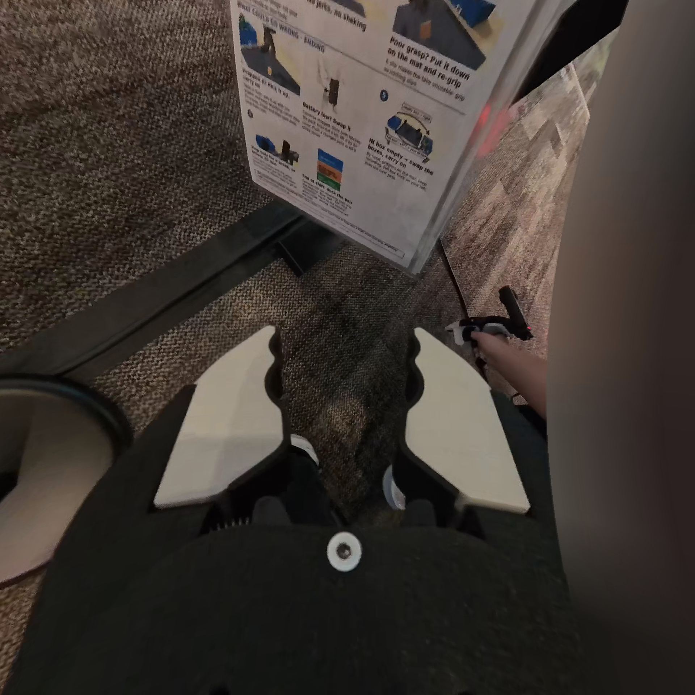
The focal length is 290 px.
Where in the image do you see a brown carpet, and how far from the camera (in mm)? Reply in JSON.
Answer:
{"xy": [113, 150], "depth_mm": 455}

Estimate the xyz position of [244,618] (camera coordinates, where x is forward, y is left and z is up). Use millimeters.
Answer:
(42, 15, -39)

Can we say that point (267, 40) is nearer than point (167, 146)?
Yes

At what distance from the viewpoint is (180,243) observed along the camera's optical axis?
49.6 centimetres

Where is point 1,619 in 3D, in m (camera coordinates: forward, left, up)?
(0.350, 0.416, -0.327)

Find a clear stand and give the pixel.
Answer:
(349, 113)

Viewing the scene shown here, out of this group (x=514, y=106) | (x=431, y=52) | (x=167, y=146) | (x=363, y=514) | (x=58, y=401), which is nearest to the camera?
(x=431, y=52)

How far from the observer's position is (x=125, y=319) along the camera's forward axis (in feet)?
1.45

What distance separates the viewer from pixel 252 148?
16.10 inches

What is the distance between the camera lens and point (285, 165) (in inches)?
15.75

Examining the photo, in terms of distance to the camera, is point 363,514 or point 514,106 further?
point 514,106

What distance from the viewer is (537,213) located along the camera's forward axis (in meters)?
1.41

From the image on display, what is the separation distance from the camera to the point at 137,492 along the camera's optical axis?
0.06 m

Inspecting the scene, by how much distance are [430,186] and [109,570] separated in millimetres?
364

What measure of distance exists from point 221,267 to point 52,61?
1.156 ft

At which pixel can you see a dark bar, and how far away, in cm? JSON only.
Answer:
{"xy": [150, 308], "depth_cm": 46.1}

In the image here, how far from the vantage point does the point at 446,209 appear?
12.88 inches

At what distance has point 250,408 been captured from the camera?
0.269 ft

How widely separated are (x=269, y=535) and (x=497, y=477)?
5.0cm

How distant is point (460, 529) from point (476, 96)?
312 millimetres
